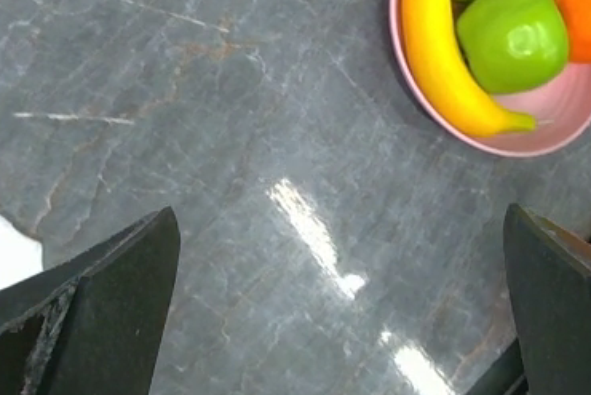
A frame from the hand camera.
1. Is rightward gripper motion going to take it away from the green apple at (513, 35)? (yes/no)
no
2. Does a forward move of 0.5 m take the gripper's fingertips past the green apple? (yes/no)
yes
